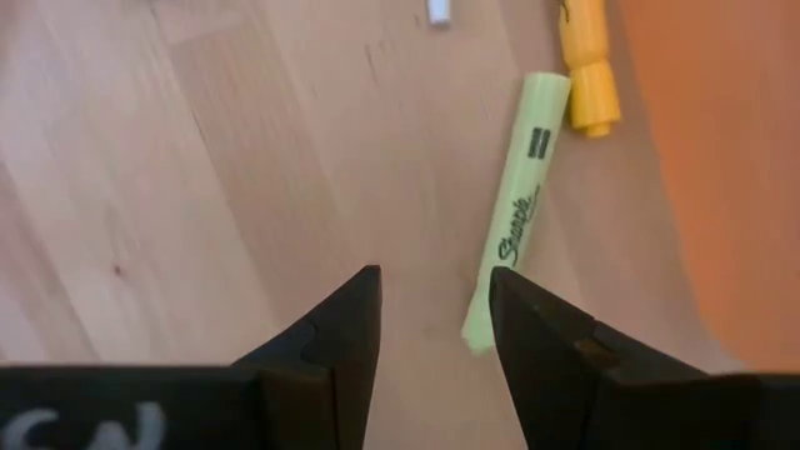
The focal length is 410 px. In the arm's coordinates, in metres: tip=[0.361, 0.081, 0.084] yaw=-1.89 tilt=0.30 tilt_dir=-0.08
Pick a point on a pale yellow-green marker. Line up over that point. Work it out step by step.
Pale yellow-green marker: pixel (545, 89)
Going straight down, the gripper lands at: (438, 253)
Offset right in the image ≈ 0.042 m
Offset up in the image ≈ 0.069 m
Image right, in the arm's axes = (cos(yaw), sin(yaw)) = (cos(-1.89), sin(-1.89)) = (-0.314, -0.949)
Image up, in the arm's axes = (-sin(yaw), cos(yaw)) = (0.949, -0.314)
Move = offset right × image right + offset up × image up = 0.042 × (-0.314, -0.949) + 0.069 × (0.949, -0.314) = (0.052, -0.062) m
Target = tip + move = (0.361, 0.081) + (0.052, -0.062) = (0.413, 0.019) m
Length of the move = √(0.052² + (-0.062)²) = 0.081 m
Already lined up (within 0.02 m)? 0.081 ≥ 0.02, so no
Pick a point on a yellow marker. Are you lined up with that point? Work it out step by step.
Yellow marker: pixel (595, 113)
Going straight down, the gripper lands at: (438, 253)
Offset right in the image ≈ 0.061 m
Offset up in the image ≈ 0.059 m
Image right, in the arm's axes = (cos(yaw), sin(yaw)) = (cos(-1.89), sin(-1.89)) = (-0.314, -0.949)
Image up, in the arm's axes = (-sin(yaw), cos(yaw)) = (0.949, -0.314)
Move = offset right × image right + offset up × image up = 0.061 × (-0.314, -0.949) + 0.059 × (0.949, -0.314) = (0.037, -0.076) m
Target = tip + move = (0.361, 0.081) + (0.037, -0.076) = (0.398, 0.005) m
Length of the move = √(0.037² + (-0.076)²) = 0.085 m
Lined up (within 0.02 m)? 0.085 ≥ 0.02, so no
